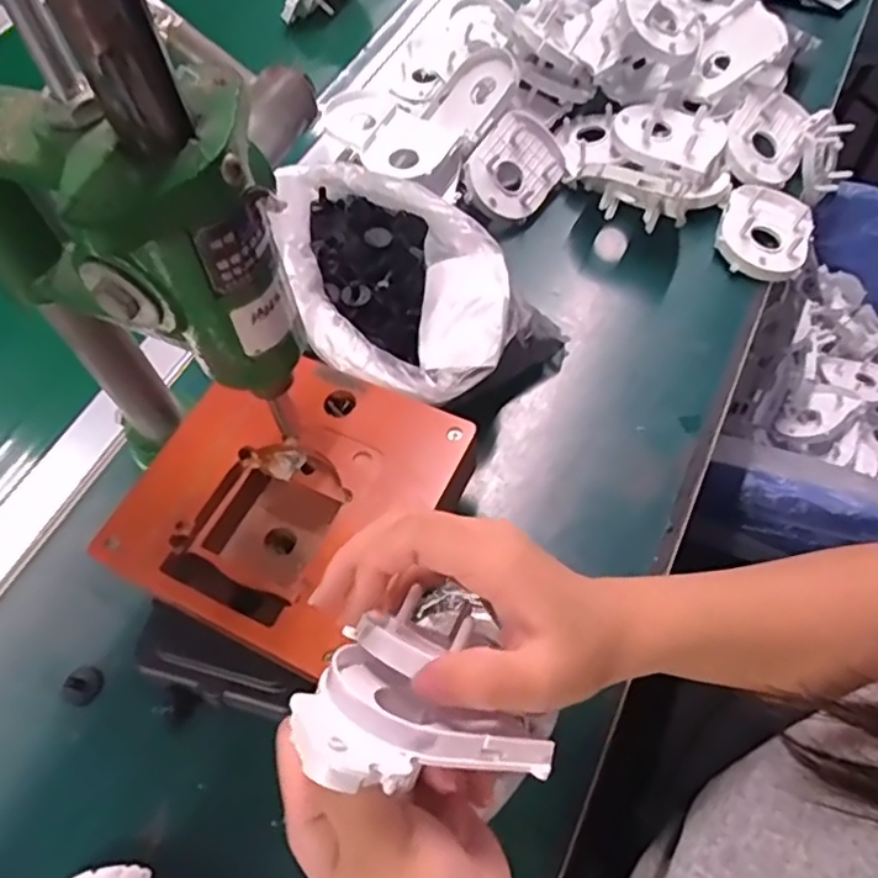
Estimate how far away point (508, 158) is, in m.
0.53
